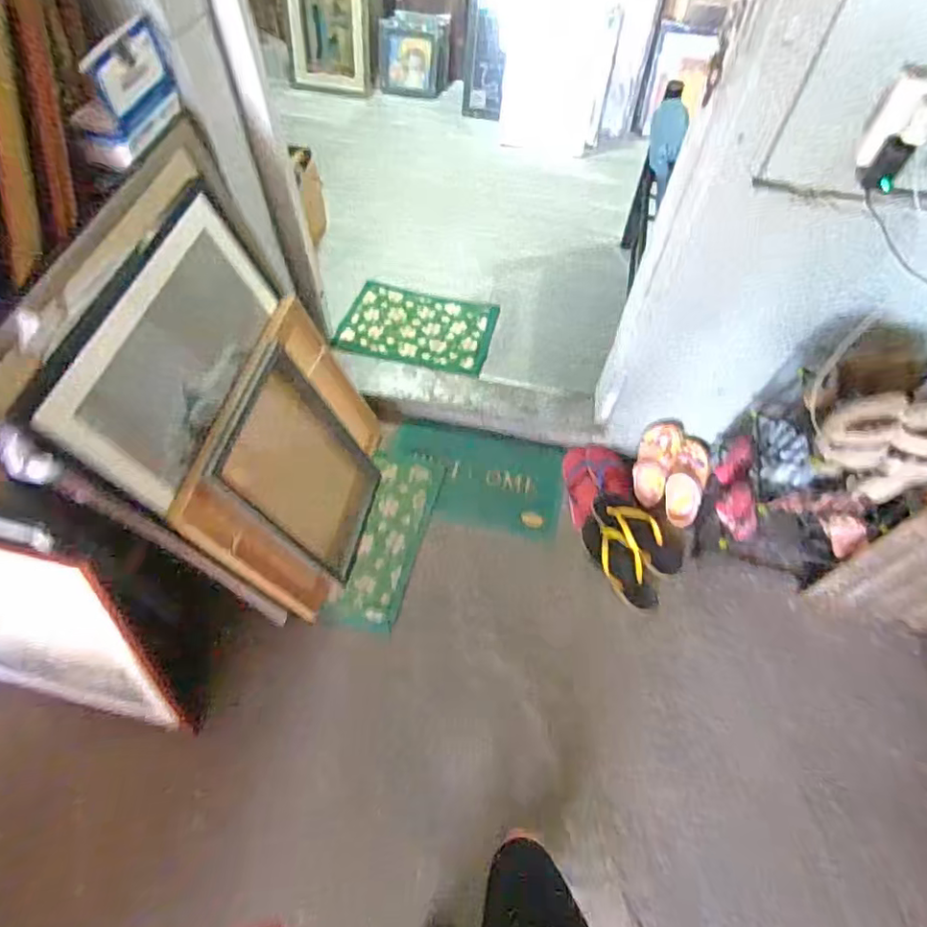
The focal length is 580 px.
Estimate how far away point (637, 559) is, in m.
1.550
